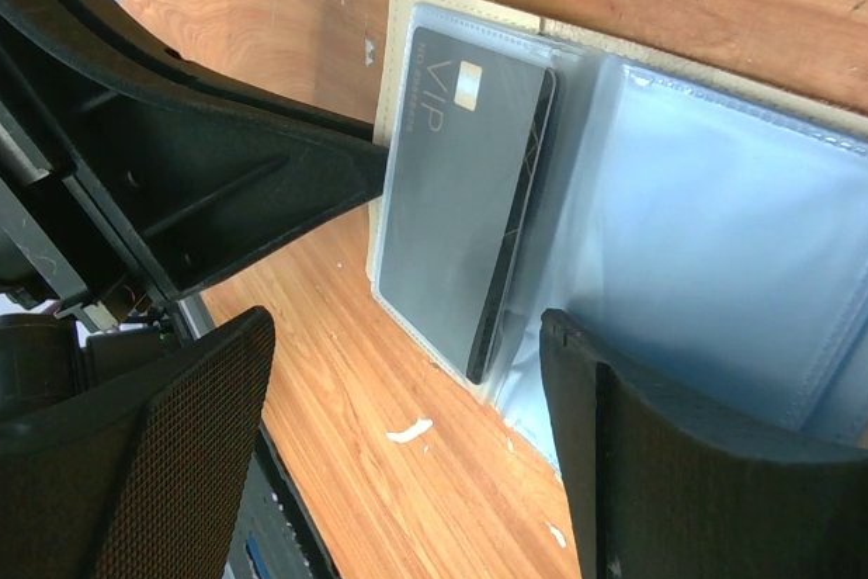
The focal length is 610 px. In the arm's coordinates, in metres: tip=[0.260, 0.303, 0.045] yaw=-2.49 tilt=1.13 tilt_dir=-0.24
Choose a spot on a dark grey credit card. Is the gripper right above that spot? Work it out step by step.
Dark grey credit card: at (476, 100)
Going straight down, the gripper lands at: (471, 313)
Offset right in the image ~ 0.005 m
Offset up in the image ~ 0.055 m
Image right, in the arm's axes = (cos(yaw), sin(yaw)) = (cos(-2.49), sin(-2.49)) = (-0.795, -0.606)
Image up, in the arm's axes = (-sin(yaw), cos(yaw)) = (0.606, -0.795)
Move = offset right * image right + offset up * image up = 0.005 * (-0.795, -0.606) + 0.055 * (0.606, -0.795) = (0.029, -0.047) m
New position = tip + move = (0.260, 0.303) + (0.029, -0.047) = (0.289, 0.256) m
Distance to move = sqrt(0.029**2 + (-0.047)**2) = 0.055 m
Lined up (within 0.02 m)? 0.055 >= 0.02, so no
